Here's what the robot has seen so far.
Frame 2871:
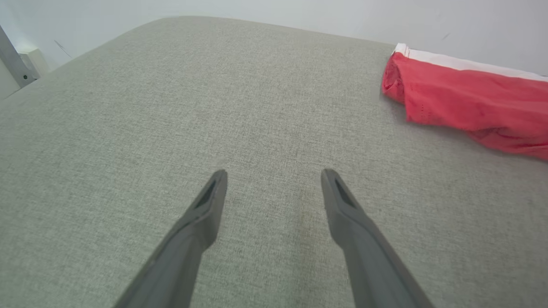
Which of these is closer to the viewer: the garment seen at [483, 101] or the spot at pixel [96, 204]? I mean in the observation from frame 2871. spot at pixel [96, 204]
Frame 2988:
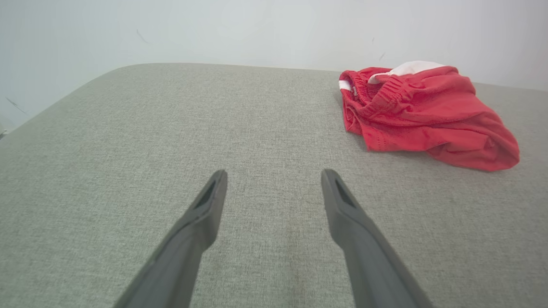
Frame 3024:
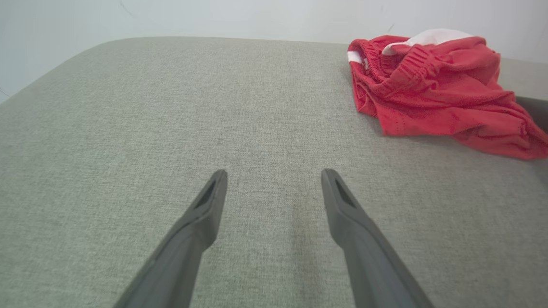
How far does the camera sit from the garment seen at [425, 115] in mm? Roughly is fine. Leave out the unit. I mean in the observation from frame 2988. 212
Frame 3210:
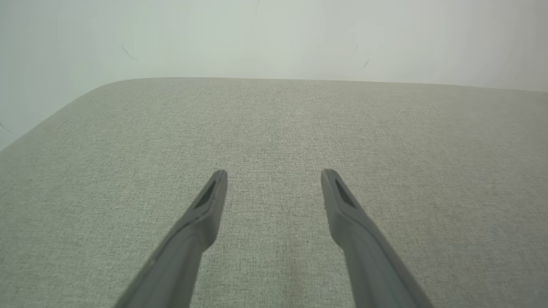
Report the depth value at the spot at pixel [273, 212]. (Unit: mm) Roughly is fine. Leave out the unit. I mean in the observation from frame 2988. 179
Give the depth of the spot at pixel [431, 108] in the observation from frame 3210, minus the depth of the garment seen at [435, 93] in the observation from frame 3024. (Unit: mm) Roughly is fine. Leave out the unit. 162
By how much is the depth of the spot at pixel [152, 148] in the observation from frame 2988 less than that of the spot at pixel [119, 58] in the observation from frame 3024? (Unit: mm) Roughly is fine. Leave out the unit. 82
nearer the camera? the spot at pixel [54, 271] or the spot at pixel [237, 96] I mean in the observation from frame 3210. spot at pixel [54, 271]
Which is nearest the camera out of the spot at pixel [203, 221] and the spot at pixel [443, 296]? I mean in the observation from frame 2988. spot at pixel [203, 221]
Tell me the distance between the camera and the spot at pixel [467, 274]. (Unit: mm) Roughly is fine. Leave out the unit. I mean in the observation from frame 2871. 130
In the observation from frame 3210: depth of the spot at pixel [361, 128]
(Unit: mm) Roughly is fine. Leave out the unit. 281
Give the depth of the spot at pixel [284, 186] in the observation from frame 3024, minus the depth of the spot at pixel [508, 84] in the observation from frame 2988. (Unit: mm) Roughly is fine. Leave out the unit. -438
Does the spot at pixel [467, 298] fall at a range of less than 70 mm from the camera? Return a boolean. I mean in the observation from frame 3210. False
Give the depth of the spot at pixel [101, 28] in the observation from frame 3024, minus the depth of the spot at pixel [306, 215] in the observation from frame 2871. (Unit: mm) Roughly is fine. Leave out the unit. 380
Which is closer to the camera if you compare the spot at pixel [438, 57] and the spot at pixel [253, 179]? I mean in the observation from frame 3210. spot at pixel [253, 179]
